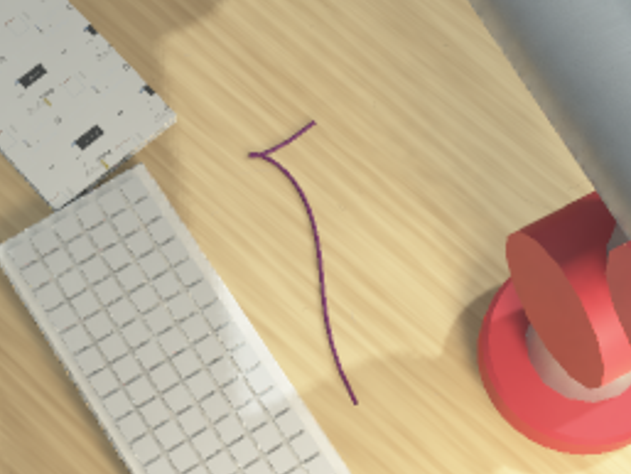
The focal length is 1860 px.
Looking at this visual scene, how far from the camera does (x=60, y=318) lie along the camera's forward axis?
4.343 feet

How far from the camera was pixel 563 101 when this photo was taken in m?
1.076

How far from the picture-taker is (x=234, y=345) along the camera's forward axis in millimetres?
1324

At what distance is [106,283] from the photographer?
1335 millimetres

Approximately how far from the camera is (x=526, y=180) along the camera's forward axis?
139.8 centimetres

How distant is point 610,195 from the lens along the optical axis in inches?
41.59
